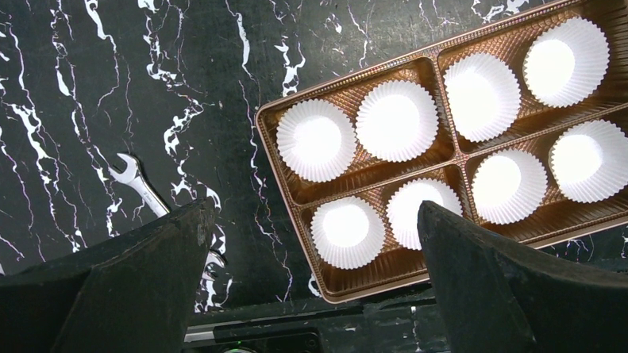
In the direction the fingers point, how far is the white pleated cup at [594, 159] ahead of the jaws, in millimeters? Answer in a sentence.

To be level with the white pleated cup at [594, 159], the gripper must still advance 124 millimeters.

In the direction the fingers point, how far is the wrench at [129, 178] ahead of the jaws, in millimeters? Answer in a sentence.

To be level with the wrench at [129, 178], the gripper must still advance 144 millimeters.

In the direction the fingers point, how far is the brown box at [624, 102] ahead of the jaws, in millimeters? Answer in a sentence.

To be level with the brown box at [624, 102], the gripper must still advance 144 millimeters.

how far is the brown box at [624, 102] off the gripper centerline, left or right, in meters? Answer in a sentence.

Lining my fingers up with the brown box at [624, 102] takes a sideways move of 0.262 meters to the right.

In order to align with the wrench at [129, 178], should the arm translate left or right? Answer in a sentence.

Relative to my fingers, the wrench at [129, 178] is on my left.

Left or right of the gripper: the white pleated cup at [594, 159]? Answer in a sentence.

Aligning the TCP with the white pleated cup at [594, 159] requires a shift to the right.

